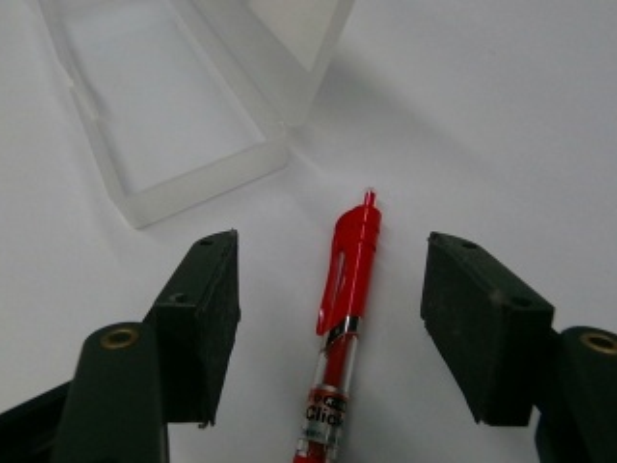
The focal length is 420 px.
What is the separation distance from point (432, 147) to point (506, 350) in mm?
129

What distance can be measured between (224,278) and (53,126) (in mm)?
162

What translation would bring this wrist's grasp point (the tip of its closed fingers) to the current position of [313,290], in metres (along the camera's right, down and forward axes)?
(-0.002, 0.015, 0.038)

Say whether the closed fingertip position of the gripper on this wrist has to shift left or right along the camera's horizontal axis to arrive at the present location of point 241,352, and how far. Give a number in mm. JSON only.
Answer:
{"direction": "left", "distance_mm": 26}

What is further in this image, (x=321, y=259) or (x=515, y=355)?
(x=321, y=259)

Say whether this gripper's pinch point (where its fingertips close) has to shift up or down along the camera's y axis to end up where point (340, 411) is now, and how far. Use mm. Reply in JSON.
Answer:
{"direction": "down", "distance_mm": 46}

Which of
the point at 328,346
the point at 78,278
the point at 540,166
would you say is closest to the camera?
the point at 328,346

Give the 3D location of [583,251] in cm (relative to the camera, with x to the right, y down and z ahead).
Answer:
(10.2, 0.8, 15.9)

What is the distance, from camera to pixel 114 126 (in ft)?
0.636

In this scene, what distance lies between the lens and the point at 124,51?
0.225m

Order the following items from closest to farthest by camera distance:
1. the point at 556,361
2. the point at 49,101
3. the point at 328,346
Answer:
the point at 556,361
the point at 328,346
the point at 49,101

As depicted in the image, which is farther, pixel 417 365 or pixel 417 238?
pixel 417 238

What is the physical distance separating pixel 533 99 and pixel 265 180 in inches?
5.26

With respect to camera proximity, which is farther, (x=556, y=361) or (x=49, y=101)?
(x=49, y=101)

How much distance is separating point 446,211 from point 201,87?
132mm

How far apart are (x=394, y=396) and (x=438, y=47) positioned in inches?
7.06

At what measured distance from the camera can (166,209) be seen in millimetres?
163

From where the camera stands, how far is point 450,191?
0.173 meters

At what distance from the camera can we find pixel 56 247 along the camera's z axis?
160mm

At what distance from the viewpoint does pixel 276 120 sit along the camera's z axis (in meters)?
0.191

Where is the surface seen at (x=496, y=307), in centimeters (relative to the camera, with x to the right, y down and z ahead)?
(3.2, 1.3, 7.3)

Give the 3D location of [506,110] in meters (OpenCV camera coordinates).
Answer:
(0.092, -0.056, 0.198)

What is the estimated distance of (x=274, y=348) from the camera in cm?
13.9

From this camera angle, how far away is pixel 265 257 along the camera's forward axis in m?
0.157

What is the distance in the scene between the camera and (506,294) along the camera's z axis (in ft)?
0.242

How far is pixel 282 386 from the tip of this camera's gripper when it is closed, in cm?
4.9

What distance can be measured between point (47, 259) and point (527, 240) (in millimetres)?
184
